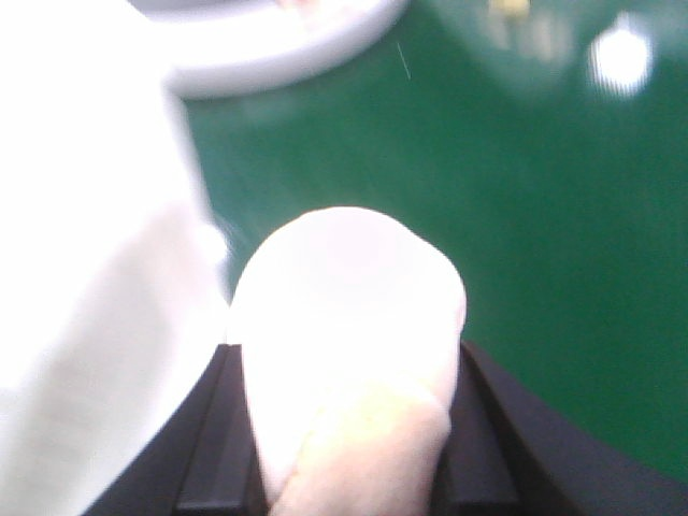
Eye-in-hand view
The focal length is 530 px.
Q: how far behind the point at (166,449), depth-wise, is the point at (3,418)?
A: 8.2 centimeters.
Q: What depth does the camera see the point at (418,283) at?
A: 10.6 centimeters.
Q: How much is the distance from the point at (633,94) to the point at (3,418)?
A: 52.1 centimeters.
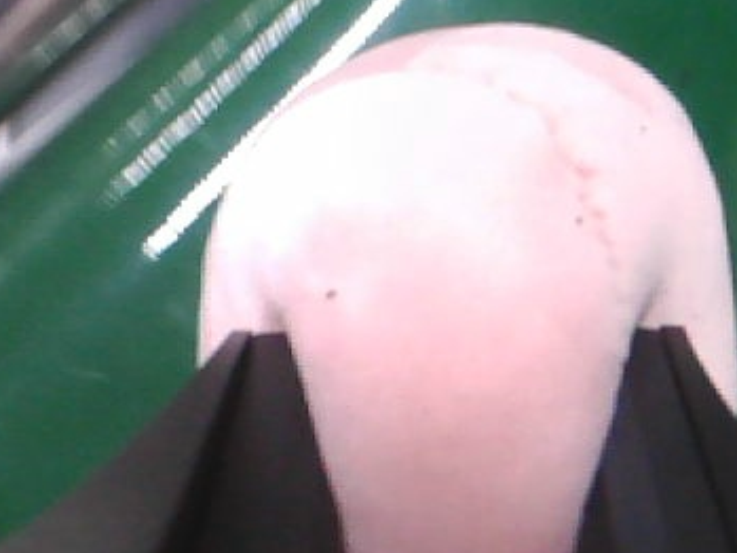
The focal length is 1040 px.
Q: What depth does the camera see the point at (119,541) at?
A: 8.0 centimeters.
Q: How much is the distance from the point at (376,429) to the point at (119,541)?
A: 2.8 centimeters.
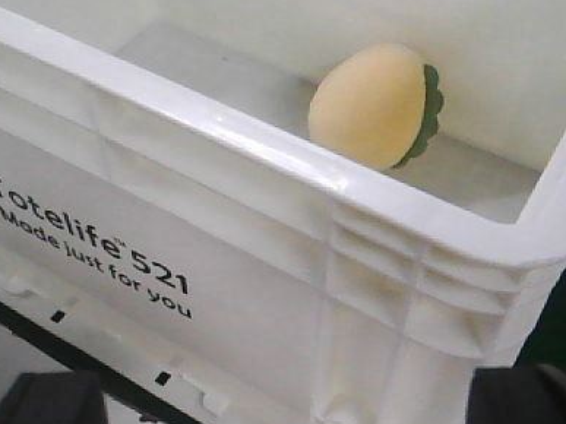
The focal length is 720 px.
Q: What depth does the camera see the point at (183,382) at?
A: 39.9 centimeters.
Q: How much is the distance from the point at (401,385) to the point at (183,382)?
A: 17.9 centimeters.
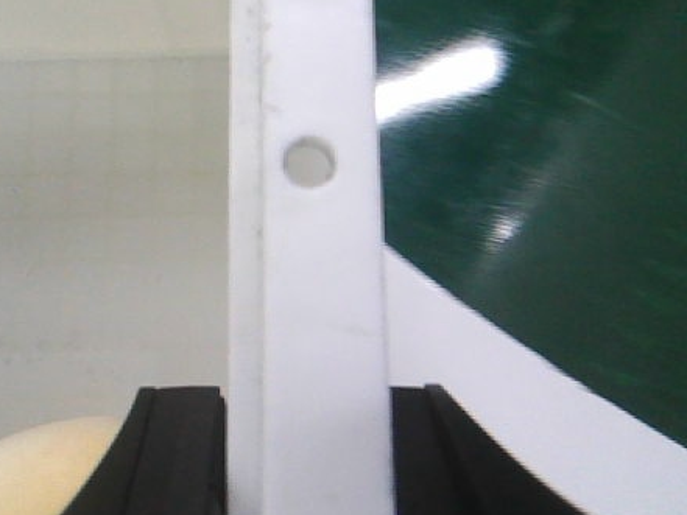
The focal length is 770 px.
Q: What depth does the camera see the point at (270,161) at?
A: 10.0 centimeters.
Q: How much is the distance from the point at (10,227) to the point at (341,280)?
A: 27.0 centimeters.
